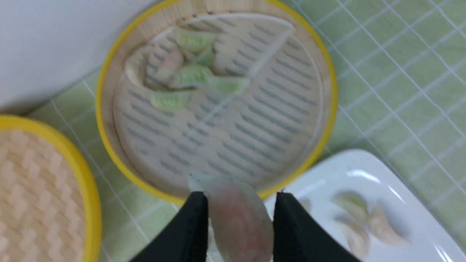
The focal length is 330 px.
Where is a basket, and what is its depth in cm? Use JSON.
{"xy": [259, 144], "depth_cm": 38.0}
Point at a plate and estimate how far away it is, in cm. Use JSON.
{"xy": [353, 171], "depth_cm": 38.5}
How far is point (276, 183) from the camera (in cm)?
36.0
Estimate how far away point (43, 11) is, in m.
0.304
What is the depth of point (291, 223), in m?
0.092
